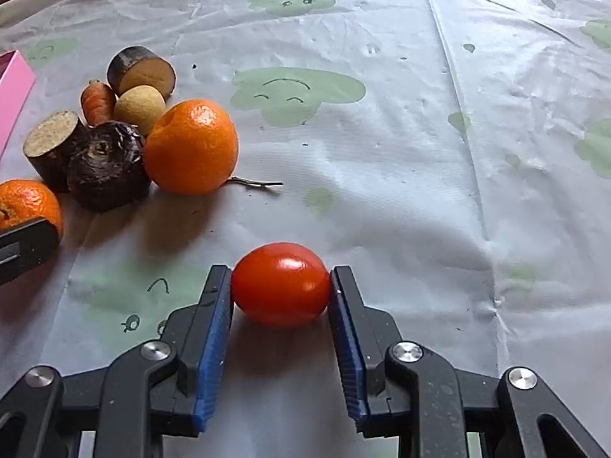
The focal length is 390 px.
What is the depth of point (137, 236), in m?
0.156
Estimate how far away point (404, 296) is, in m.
0.123
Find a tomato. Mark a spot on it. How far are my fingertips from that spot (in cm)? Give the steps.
Where the fingertips would meet: at (281, 282), depth ≈ 12.9 cm
Tomato: at (280, 284), depth ≈ 11.1 cm
Ahead = object depth − fingertip depth = 11.1 − 12.9 = -1.8 cm
Right of the fingertips ≈ 0.0 cm
Down from the fingertips ≈ -0.5 cm
Distance = √(ahead² + right² + down²) = √((-1.8)² + 0.0² + (-0.5)²) = 1.9 cm
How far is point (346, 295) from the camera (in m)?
0.103
